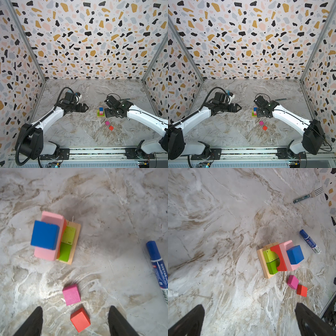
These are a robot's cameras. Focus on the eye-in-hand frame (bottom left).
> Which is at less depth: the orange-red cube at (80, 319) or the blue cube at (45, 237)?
Going with the blue cube.
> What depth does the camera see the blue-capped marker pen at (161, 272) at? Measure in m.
I'd estimate 0.199m.
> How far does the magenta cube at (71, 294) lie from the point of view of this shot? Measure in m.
The depth is 0.208m.
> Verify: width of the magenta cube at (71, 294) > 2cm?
yes
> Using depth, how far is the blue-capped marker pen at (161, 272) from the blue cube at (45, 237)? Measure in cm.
Close to 21.5cm.
